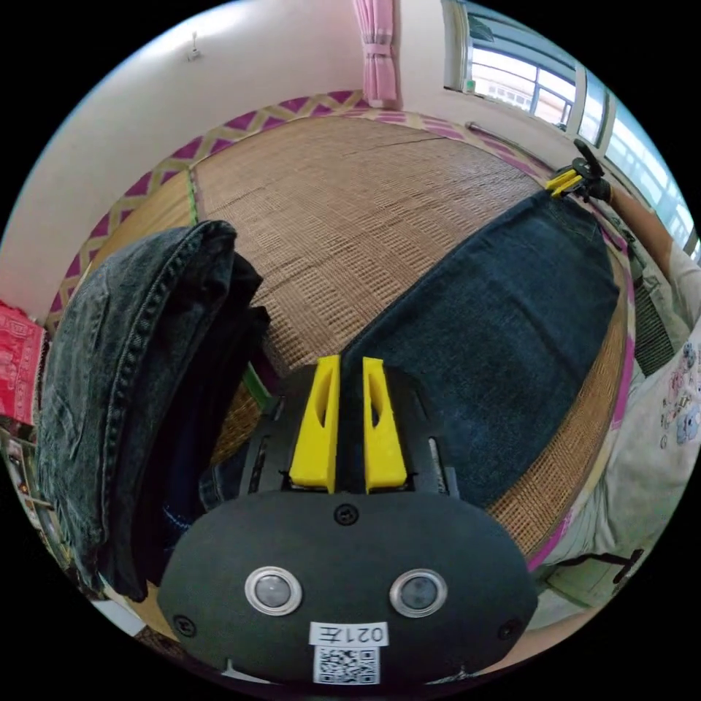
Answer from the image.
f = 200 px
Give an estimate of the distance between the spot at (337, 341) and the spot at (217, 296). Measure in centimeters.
Approximately 14.1 cm.

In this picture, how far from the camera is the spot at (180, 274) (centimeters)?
Approximately 14.3 cm.

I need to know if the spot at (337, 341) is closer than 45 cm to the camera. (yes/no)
Yes.

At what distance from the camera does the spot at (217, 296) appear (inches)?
Approximately 7.3 in.

